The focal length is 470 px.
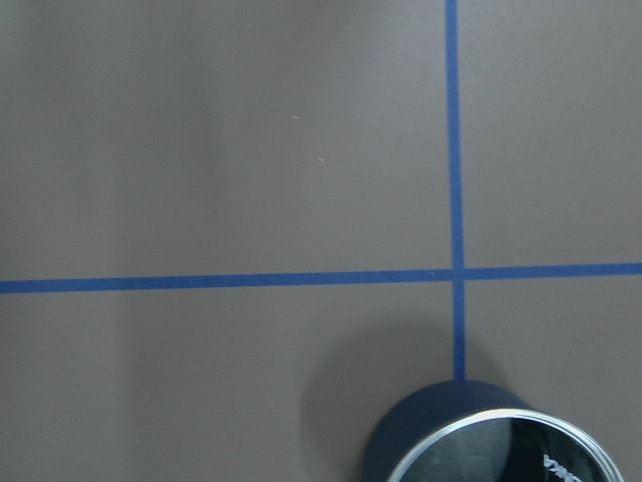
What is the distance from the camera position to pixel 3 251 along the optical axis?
36.9 centimetres

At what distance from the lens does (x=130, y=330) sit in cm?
37.5

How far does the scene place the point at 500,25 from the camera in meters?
0.39

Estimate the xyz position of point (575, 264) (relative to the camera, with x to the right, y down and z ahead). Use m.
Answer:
(0.215, 0.018, 0.393)

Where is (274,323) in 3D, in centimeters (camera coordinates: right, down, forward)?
(-3.8, 6.6, 38.1)

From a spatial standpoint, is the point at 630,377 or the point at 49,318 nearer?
the point at 49,318

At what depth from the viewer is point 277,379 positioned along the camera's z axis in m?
0.38

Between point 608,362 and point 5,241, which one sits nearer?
point 5,241

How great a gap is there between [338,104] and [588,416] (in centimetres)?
33.7

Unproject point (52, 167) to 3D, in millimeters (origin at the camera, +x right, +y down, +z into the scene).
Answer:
(-214, -60, 370)

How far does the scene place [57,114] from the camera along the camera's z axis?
370 mm

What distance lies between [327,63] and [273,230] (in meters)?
0.14

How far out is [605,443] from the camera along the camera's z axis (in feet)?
1.30

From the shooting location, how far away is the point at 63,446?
1.222ft

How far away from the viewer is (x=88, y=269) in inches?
14.67

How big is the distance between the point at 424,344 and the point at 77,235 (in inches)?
11.63

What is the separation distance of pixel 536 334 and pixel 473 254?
0.09 meters

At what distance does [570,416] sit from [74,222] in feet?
1.44

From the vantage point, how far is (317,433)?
0.38 m

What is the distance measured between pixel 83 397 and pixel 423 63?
0.39 meters
